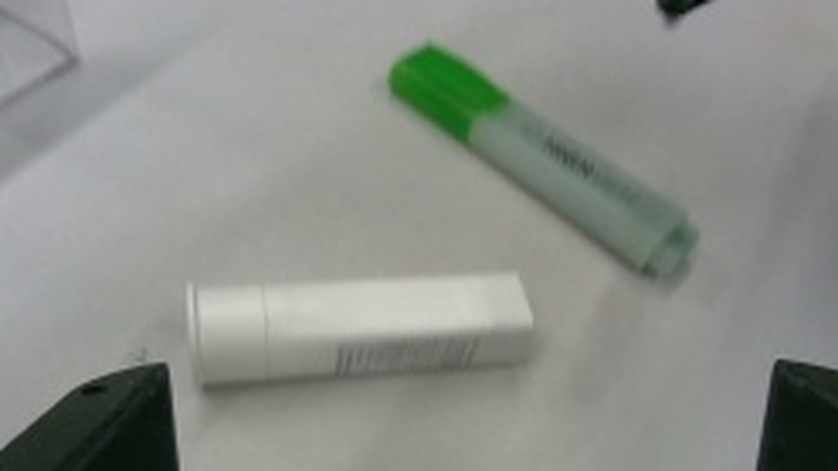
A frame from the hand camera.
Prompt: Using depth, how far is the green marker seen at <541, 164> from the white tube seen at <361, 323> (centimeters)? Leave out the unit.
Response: 9.7

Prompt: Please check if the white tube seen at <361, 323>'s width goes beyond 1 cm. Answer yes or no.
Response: Yes

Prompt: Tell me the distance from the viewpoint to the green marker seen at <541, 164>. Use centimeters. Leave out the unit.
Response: 24.3

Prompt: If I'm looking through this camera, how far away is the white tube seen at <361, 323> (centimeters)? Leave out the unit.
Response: 18.6

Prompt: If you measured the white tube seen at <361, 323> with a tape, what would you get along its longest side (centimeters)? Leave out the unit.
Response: 8.8

